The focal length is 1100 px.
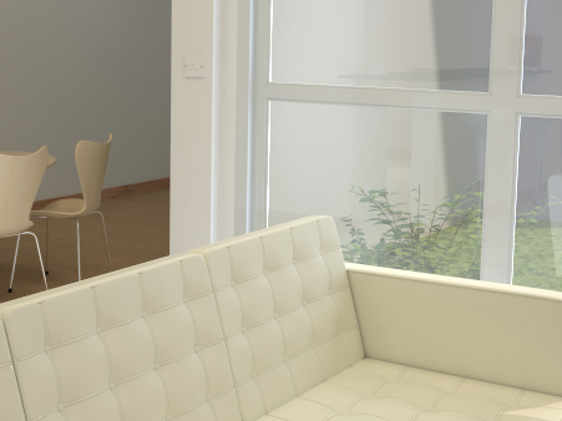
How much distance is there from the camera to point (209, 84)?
18.2 feet

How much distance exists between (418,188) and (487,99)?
1.80 feet

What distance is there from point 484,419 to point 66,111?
21.9 ft

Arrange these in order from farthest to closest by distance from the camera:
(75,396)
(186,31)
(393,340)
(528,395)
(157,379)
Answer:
(186,31) > (393,340) > (528,395) > (157,379) > (75,396)

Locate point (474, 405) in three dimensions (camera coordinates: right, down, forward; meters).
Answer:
(0.58, 0.58, 3.31)

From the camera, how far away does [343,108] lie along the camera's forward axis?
17.6 feet

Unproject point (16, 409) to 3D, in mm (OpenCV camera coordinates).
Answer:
(-564, 424, 2368)

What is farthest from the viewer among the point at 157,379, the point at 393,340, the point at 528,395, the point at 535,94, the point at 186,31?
the point at 186,31

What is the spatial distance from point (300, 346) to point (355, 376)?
0.80ft

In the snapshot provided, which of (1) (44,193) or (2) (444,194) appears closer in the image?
(2) (444,194)

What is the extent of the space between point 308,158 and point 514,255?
113 centimetres

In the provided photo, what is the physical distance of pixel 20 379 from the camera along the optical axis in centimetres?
239

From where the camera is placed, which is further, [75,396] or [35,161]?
[35,161]

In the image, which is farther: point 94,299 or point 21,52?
point 21,52

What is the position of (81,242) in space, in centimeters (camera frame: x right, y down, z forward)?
(-143, 23, 793)

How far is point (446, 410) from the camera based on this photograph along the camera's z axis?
129 inches

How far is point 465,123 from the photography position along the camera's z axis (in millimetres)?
5059

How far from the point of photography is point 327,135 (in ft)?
17.8

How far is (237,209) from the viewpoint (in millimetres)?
5664

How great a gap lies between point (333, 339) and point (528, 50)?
195 cm

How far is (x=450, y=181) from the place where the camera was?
5.13m

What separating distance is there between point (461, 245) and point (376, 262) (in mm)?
447

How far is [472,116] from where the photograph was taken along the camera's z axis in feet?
16.5
